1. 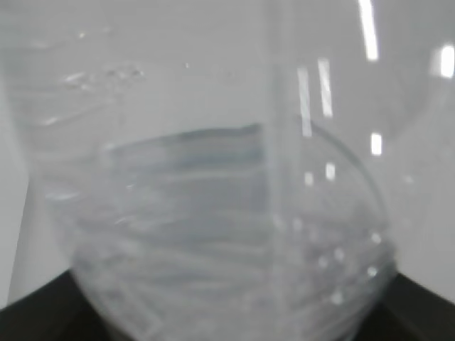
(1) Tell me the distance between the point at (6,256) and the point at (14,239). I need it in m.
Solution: 0.018 meters
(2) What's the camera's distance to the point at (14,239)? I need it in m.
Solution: Maybe 0.365 meters.
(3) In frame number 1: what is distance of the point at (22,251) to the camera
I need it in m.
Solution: Its depth is about 0.353 meters.
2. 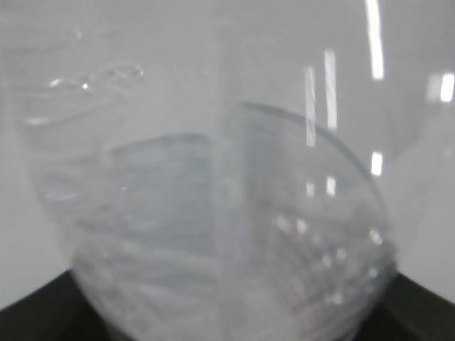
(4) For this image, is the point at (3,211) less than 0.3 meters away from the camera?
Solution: no
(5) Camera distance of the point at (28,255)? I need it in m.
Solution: Around 0.369 meters.
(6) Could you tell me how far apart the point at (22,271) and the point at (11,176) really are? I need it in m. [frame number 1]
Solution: That's roughly 0.104 meters.
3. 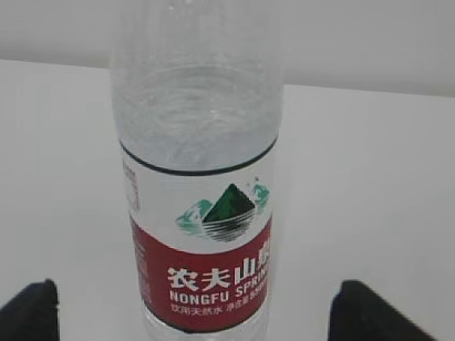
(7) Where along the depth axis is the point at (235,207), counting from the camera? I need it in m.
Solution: Approximately 0.202 meters.
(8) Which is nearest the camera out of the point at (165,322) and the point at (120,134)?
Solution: I'd say the point at (120,134).
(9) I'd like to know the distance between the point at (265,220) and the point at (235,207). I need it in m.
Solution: It's about 0.023 meters.
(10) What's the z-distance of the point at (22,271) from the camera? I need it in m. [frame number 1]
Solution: Roughly 0.348 meters from the viewpoint.
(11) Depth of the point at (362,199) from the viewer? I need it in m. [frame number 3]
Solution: It's 0.368 meters away.
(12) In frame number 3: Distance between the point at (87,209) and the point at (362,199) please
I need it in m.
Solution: 0.184 meters or so.
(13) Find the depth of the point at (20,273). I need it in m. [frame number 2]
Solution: It's 0.367 meters away.
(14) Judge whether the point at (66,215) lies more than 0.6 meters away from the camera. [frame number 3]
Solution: no
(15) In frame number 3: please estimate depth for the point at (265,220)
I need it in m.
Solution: It's 0.220 meters away.
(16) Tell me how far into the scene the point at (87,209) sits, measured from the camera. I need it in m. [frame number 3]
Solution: The depth is 0.359 meters.
